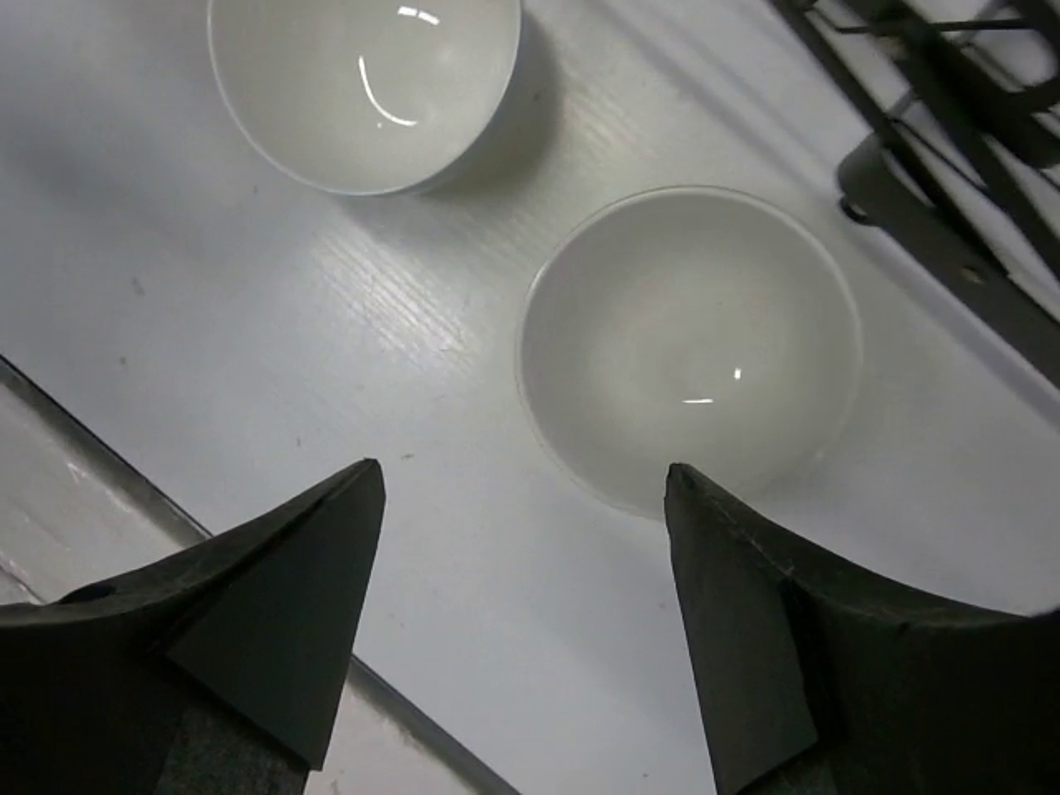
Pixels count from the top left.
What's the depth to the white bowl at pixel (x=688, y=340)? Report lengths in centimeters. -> 29.6 cm
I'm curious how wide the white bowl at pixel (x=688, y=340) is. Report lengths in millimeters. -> 114 mm
